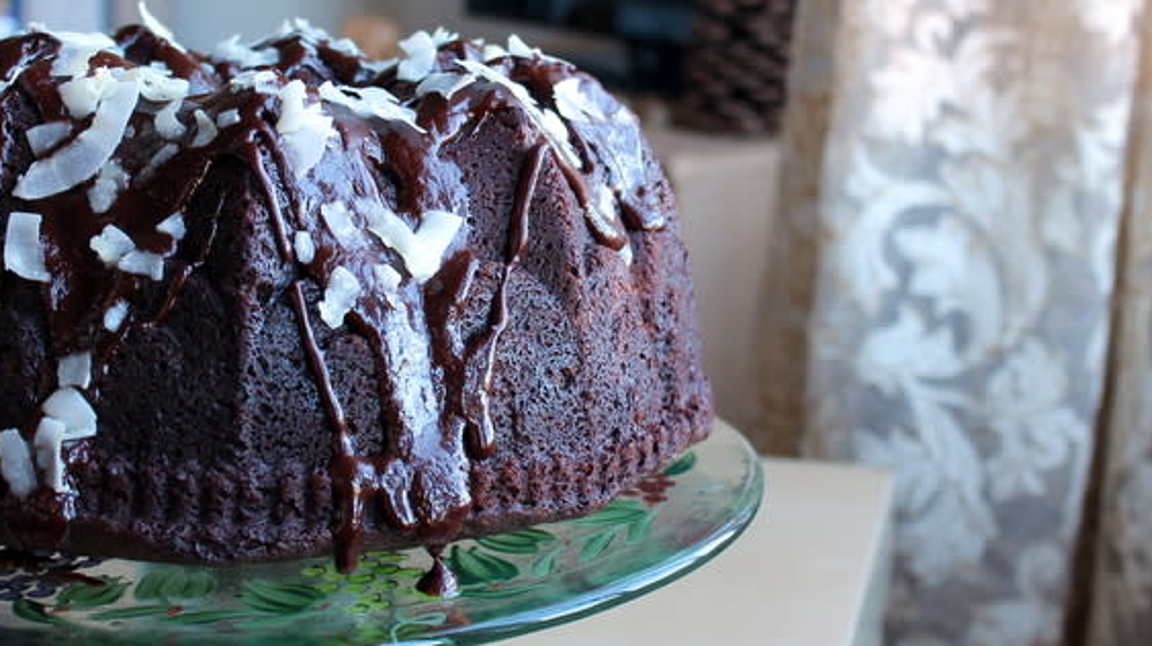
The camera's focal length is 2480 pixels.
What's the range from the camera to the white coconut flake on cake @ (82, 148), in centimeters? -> 63.7 cm.
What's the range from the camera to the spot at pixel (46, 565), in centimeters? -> 64.9 cm.
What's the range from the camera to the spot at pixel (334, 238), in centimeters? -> 63.8 cm.
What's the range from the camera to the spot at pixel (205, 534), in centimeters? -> 62.9 cm.
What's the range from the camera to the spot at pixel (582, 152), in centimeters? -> 69.8 cm.
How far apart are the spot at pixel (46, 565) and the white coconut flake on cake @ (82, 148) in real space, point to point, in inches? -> 4.3 in.
